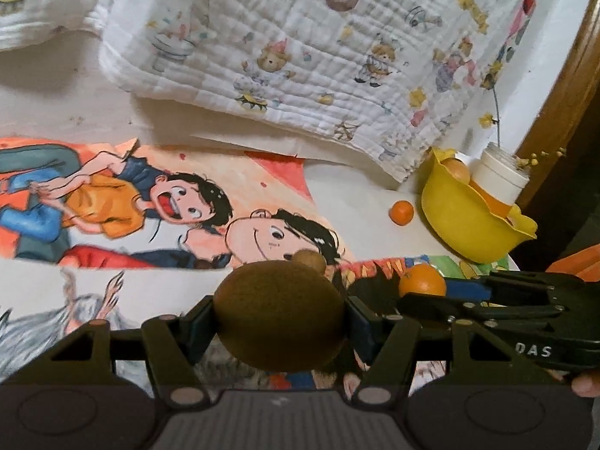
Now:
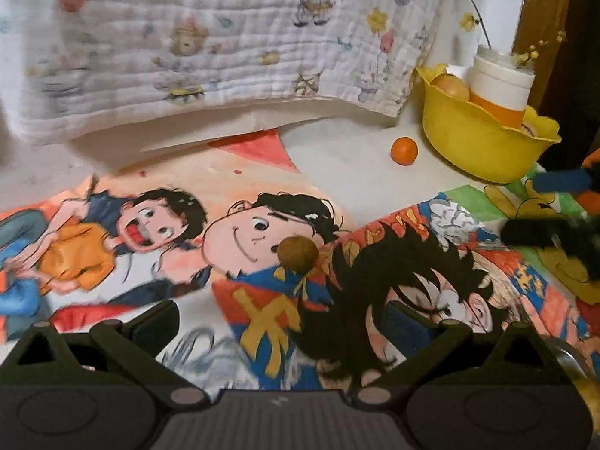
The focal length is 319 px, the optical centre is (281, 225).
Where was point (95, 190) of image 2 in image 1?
[134, 154]
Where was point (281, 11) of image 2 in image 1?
[349, 65]
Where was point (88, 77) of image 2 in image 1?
[192, 52]
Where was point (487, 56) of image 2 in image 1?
[493, 152]
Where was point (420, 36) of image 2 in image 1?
[445, 121]
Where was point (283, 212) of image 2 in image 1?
[297, 229]
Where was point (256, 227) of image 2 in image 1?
[273, 234]
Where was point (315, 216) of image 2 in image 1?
[322, 241]
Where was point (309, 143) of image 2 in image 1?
[325, 181]
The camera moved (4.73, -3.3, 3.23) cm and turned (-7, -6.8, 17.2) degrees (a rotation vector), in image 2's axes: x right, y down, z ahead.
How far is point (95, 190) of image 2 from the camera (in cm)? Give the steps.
Same point in image 1: (134, 154)
Lens distortion: too large to triangulate
Estimated depth ≈ 27.7 cm
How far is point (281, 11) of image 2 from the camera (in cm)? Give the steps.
Same point in image 1: (349, 65)
Lens distortion: too large to triangulate
Estimated depth ≈ 23.7 cm
